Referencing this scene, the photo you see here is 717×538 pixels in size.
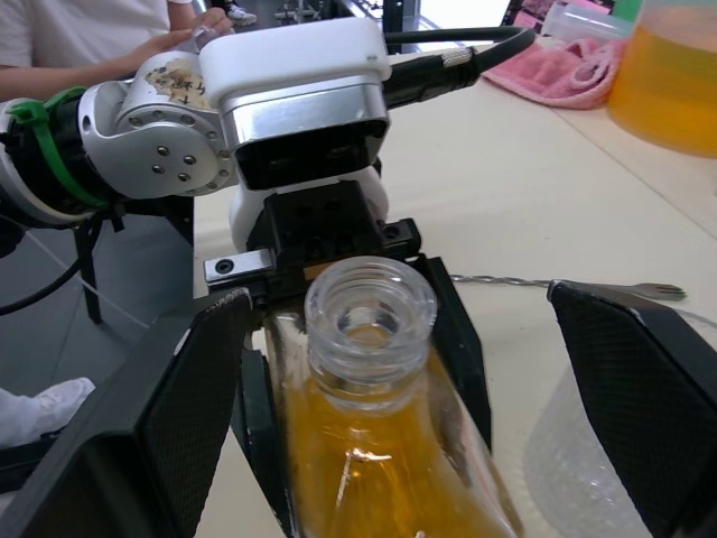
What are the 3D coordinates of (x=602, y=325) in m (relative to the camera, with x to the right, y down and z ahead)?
(0.045, 0.011, 0.082)

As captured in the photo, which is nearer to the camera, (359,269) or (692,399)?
(692,399)

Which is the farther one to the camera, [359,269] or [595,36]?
[595,36]

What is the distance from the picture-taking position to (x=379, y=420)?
0.099 meters

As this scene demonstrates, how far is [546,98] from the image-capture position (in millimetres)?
503

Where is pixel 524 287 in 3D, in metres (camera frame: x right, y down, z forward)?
(0.113, 0.016, 0.301)

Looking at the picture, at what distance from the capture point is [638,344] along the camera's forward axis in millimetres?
70

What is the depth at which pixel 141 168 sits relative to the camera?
20.5 centimetres

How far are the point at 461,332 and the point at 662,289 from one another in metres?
0.237

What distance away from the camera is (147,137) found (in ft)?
0.630

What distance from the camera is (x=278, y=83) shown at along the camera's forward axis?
0.104m

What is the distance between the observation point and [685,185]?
39.4cm

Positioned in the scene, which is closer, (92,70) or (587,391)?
(587,391)

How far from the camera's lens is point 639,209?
0.370 m

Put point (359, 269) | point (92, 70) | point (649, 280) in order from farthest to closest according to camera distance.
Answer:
point (92, 70) > point (649, 280) > point (359, 269)

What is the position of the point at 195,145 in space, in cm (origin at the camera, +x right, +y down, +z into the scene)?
(-7.4, -5.4, 19.7)

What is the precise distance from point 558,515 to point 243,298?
18.1 centimetres

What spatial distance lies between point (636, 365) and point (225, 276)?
0.366 ft

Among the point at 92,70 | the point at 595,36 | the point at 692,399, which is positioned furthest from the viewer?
the point at 92,70

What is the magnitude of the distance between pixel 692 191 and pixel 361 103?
0.409m

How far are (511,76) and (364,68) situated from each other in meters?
0.504

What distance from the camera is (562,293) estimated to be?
9.8 centimetres

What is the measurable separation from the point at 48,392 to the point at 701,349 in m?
1.228
